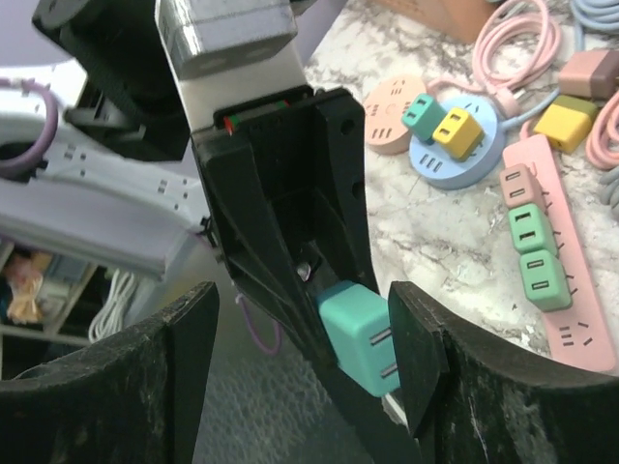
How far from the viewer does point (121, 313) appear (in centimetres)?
93.6

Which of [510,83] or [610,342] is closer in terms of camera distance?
[610,342]

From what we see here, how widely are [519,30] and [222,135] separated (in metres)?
0.47

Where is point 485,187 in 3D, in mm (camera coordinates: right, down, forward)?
(196, -50, 461)

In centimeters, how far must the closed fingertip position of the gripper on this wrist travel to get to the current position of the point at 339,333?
4.9

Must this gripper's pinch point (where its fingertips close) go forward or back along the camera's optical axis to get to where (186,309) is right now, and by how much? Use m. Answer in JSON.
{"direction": "back", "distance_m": 0.038}

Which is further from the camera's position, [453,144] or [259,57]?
[453,144]

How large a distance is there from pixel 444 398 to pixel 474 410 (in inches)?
0.71

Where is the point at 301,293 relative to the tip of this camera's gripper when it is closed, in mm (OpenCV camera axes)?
(-2, 10, 49)

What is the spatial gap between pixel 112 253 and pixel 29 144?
461 millimetres

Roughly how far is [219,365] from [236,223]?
21.19 inches

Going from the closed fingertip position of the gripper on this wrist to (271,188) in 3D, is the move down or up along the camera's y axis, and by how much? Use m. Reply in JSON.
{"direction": "up", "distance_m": 0.041}

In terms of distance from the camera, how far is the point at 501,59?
1.646 feet

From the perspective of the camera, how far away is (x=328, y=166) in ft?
0.66

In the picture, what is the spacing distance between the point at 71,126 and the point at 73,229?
1.748ft

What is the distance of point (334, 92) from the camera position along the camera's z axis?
192mm

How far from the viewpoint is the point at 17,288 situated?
7.202ft

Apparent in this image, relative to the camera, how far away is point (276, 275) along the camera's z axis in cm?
19.6

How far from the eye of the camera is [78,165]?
472mm

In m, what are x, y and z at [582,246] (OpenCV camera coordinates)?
(0.251, 0.013, 0.374)

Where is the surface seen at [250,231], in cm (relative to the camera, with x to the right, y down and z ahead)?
(-2.6, 0.0, 18.9)

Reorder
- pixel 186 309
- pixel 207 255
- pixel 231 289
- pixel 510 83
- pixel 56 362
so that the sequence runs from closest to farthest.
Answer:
1. pixel 56 362
2. pixel 186 309
3. pixel 510 83
4. pixel 231 289
5. pixel 207 255

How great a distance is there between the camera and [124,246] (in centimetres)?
84.5

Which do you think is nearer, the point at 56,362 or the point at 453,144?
the point at 56,362

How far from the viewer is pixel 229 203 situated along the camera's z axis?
18.1 cm

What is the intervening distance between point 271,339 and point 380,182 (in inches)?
10.72

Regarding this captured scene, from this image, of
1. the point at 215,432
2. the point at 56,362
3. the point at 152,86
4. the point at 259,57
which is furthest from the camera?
the point at 215,432
